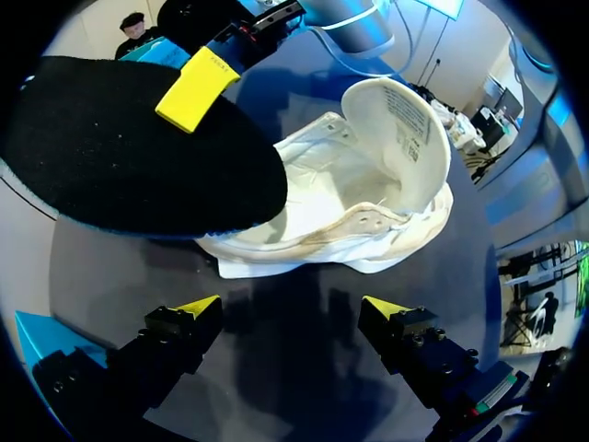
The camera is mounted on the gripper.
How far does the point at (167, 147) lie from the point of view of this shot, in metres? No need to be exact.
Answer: 0.06
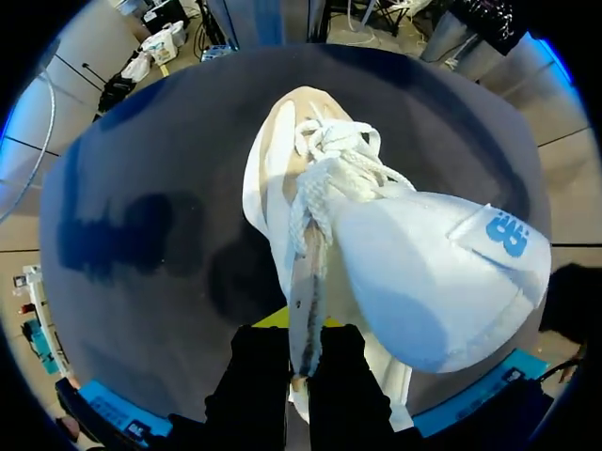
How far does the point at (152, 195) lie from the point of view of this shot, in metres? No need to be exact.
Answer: 0.20
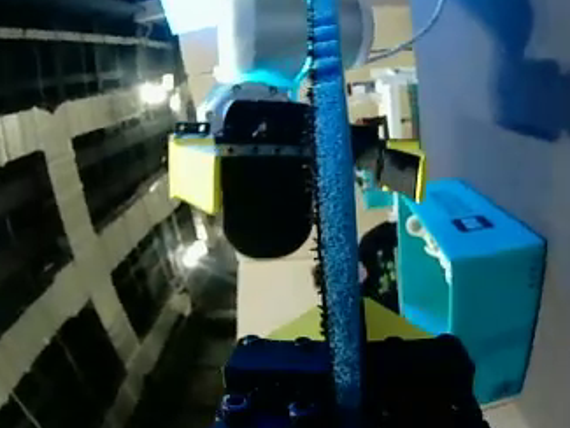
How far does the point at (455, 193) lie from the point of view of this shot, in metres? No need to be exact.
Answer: 0.64
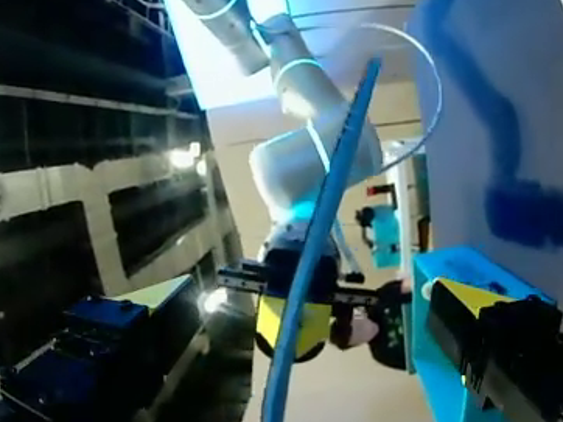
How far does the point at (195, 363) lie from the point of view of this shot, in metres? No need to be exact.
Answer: 5.44
